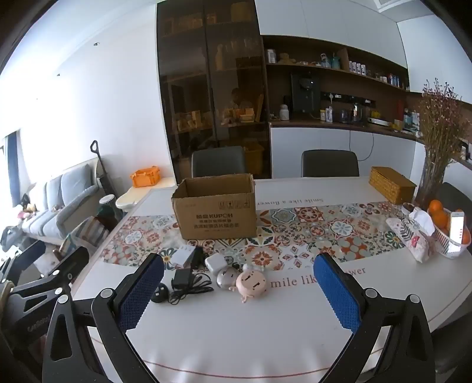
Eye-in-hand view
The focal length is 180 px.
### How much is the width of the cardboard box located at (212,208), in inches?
9.0 inches.

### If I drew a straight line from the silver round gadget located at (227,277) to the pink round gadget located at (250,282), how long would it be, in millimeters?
57 millimeters.

